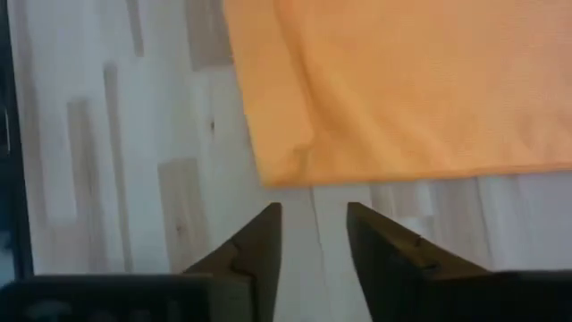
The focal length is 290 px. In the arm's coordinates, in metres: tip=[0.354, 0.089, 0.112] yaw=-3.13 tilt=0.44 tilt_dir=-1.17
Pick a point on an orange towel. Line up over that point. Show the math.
Orange towel: pixel (404, 89)
Where the gripper would land: (327, 192)
Offset right in the image ≈ 0.060 m
Offset up in the image ≈ 0.079 m
Image right, in the arm's axes = (cos(yaw), sin(yaw)) = (cos(-3.13), sin(-3.13)) = (-1.000, -0.012)
Image up, in the arm's axes = (-sin(yaw), cos(yaw)) = (0.012, -1.000)
Move = offset right × image right + offset up × image up = 0.060 × (-1.000, -0.012) + 0.079 × (0.012, -1.000) = (-0.059, -0.080) m
New position = tip + move = (0.354, 0.089) + (-0.059, -0.080) = (0.295, 0.009) m
Distance to move = √((-0.059)² + (-0.080)²) = 0.099 m
Already lined up (within 0.02 m)? 0.099 ≥ 0.02, so no
